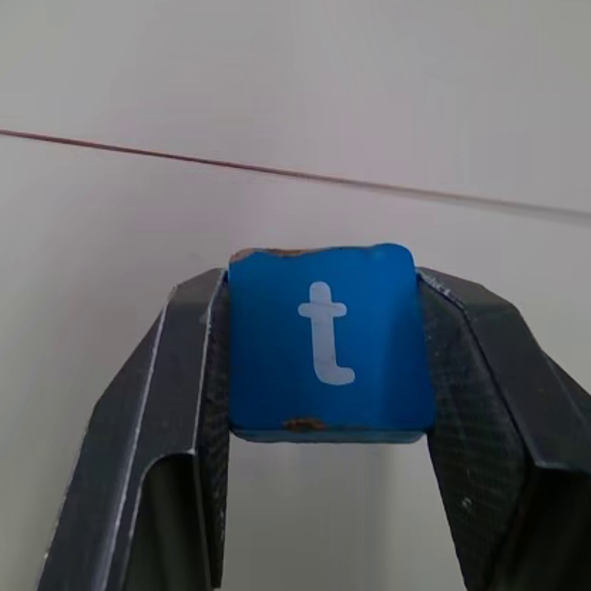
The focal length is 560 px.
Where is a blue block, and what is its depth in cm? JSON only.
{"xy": [328, 326], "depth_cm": 9.2}
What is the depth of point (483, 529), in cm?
6.6
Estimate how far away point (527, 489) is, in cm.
5.8
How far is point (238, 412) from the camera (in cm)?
8.7
